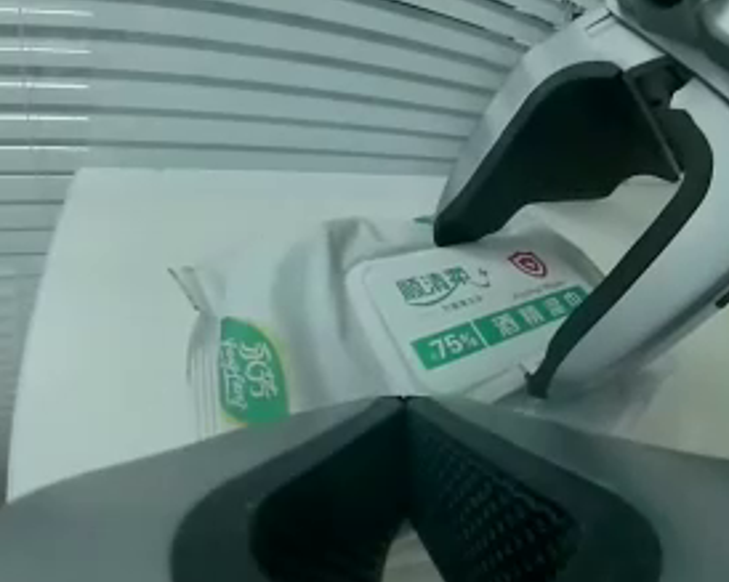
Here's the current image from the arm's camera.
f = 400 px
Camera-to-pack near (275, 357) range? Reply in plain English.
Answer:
About 0.123 metres from the camera.
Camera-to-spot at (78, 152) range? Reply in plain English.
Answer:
About 0.223 metres from the camera.
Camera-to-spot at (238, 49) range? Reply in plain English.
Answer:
About 0.209 metres from the camera.
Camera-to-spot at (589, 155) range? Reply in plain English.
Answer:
About 0.148 metres from the camera.
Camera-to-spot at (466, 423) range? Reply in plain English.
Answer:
About 0.101 metres from the camera.
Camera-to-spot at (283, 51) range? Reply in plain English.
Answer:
About 0.219 metres from the camera.
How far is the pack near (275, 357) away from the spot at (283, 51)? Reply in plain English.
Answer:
About 0.193 metres apart.
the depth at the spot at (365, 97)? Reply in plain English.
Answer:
Roughly 0.260 metres.
